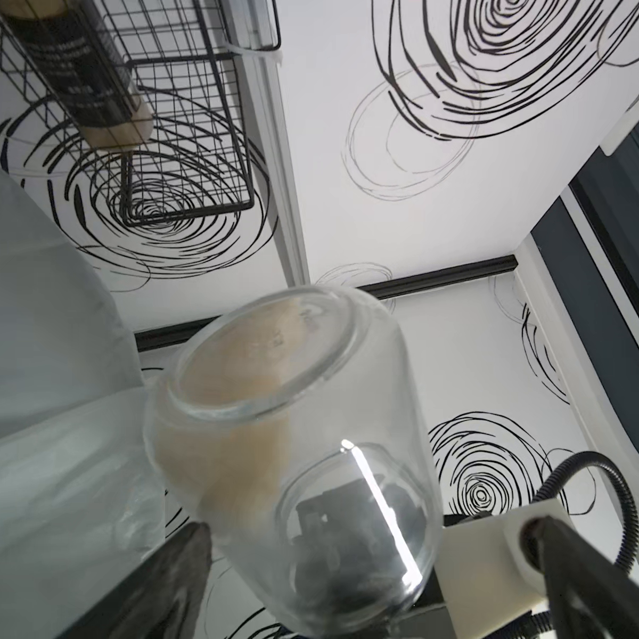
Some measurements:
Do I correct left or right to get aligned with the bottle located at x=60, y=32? left
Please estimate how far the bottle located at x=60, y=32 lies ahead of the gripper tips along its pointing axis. 13.0 cm
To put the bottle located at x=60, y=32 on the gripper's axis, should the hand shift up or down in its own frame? up
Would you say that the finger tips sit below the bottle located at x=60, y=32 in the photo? yes
